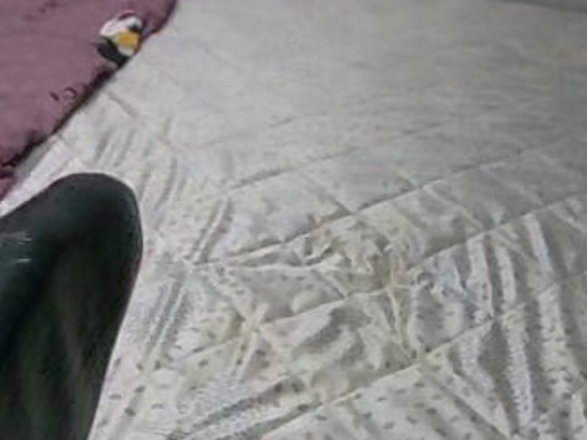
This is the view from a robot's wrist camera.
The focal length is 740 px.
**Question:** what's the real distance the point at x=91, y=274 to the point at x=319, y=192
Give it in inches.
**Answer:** About 27.0in

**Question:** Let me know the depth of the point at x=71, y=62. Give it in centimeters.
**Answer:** About 91.6cm

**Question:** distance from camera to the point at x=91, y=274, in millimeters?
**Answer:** About 86mm

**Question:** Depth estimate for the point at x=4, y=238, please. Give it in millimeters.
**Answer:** About 77mm

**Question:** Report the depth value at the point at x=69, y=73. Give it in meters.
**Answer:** About 0.896m

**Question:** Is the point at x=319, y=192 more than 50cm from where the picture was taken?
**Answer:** Yes

